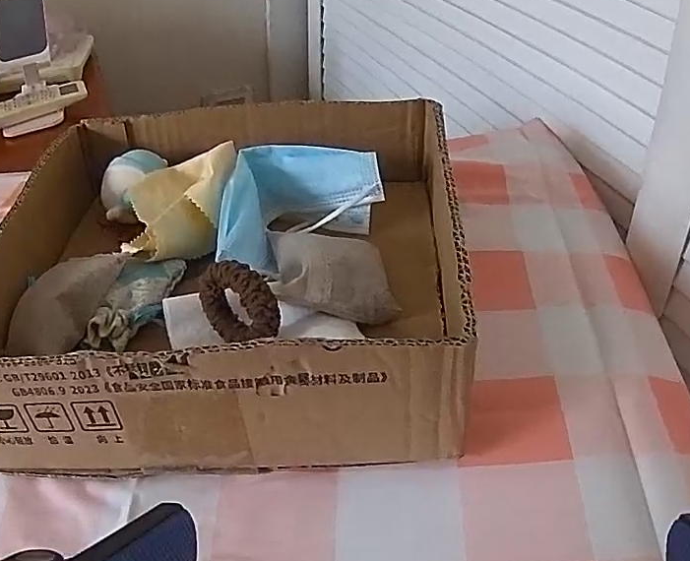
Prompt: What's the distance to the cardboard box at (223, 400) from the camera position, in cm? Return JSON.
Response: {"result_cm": 29.9}

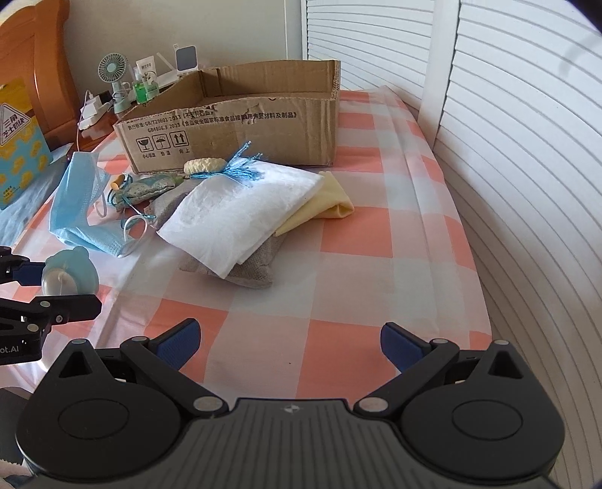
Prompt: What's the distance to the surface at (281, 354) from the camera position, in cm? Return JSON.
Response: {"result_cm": 15.9}

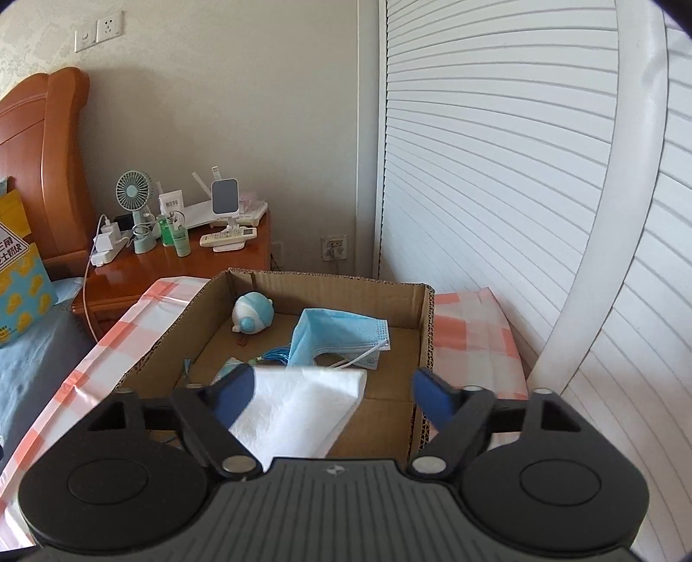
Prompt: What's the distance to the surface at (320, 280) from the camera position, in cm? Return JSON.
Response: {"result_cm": 36.6}

